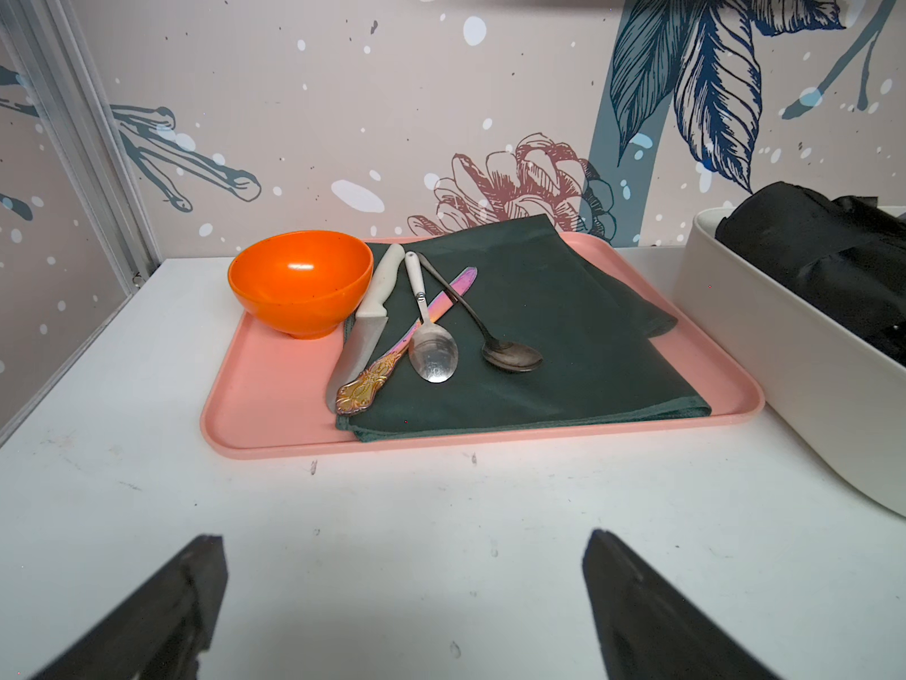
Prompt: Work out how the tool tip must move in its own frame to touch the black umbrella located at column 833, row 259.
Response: Travel 0.258 meters right, 0.021 meters up and 0.161 meters forward.

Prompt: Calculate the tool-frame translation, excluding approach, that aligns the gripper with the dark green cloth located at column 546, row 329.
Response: Aligning the claw with the dark green cloth located at column 546, row 329 in the end effector's frame takes 0.118 meters right and 0.055 meters down.

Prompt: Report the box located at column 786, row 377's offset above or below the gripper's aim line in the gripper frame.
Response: The up/down offset of the box located at column 786, row 377 from the tool axis, in the gripper's frame, is 0.047 meters down.

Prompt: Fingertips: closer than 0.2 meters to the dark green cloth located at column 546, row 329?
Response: No.

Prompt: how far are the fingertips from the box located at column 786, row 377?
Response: 0.289 meters.

